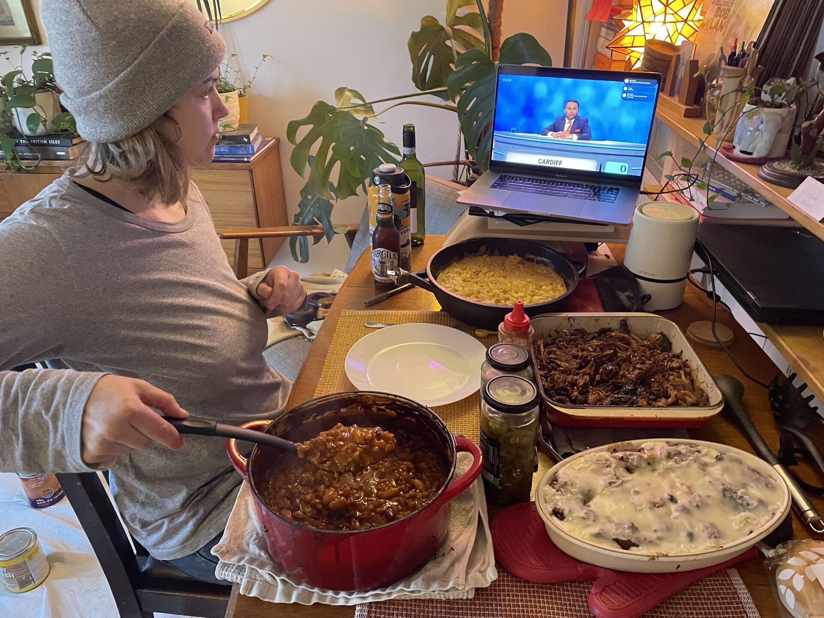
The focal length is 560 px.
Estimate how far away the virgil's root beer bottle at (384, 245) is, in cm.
139.4
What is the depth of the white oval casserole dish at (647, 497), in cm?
67.7
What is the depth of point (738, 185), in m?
1.528
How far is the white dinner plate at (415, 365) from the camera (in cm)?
111.0
